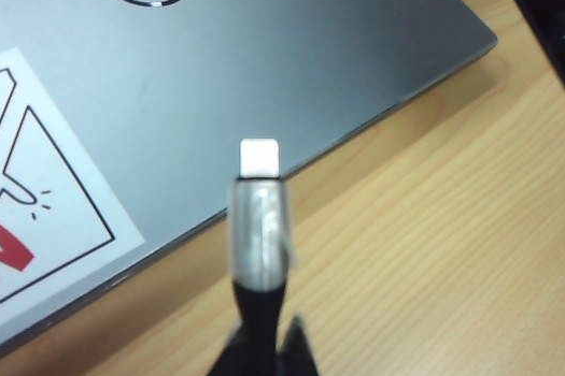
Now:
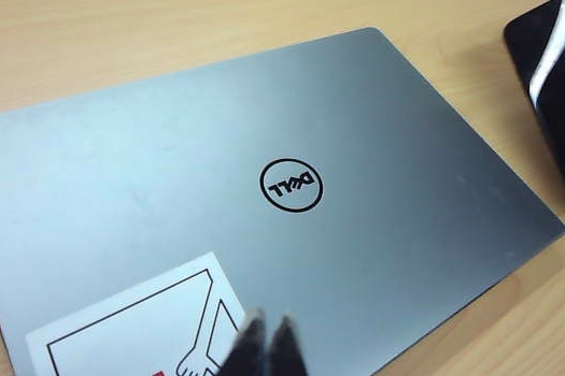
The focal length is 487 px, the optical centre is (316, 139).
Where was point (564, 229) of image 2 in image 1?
[496, 39]
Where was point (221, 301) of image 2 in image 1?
[29, 107]
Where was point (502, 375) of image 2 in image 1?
[418, 195]
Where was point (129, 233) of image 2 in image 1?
out of view
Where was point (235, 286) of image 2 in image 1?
[52, 90]
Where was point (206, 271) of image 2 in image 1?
[5, 71]
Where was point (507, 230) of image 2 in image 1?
[428, 37]
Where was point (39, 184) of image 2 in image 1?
out of view
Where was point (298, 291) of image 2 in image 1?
[150, 98]
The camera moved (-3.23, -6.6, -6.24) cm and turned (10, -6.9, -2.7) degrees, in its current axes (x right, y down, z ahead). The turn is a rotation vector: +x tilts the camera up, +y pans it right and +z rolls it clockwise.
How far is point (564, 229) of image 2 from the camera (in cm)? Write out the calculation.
Match in image 1: (496, 39)
Lens distortion: small
Corrected for the turn = (496, 39) rotated by (-10, 6.9, 2.7) degrees = (565, 133)
Parallax in y = 133 - 229 = -96 px
Pixels from centre = 133 - 139 = -6 px
Depth = (focal length * move down - pixels from centre * move ahead) / parallax = (487 * (-6.6) - (-6) * (-6.24)) / (-96) = (-3214.2 - 37.44) / (-96) = -3251.64 / (-96) = 33.9 cm
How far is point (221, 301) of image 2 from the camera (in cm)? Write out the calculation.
Match in image 1: (29, 107)
Lens distortion: small
Corrected for the turn = (29, 107) rotated by (-10, 6.9, 2.7) degrees = (103, 180)
Parallax in y = 180 - 301 = -121 px
Pixels from centre = 180 - 139 = 41 px
Depth = (focal length * move down - pixels from centre * move ahead) / parallax = (487 * (-6.6) - 41 * (-6.24)) / (-121) = (-3214.2 - (-255.84)) / (-121) = -2958.36 / (-121) = 24.4 cm
